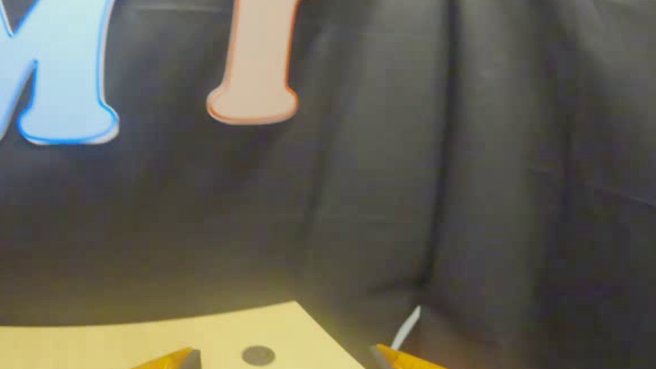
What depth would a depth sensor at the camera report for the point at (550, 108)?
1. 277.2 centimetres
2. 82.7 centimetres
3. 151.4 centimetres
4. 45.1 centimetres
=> 2
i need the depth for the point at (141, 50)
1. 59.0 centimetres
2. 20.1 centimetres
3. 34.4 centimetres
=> 1
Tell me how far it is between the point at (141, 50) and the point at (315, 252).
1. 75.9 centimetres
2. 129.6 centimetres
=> 1
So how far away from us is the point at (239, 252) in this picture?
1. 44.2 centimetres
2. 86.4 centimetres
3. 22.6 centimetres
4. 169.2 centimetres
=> 2
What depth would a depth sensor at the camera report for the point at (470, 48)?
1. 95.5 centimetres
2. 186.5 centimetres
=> 1
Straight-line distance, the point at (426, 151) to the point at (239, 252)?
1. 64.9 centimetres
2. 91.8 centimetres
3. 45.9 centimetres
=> 1
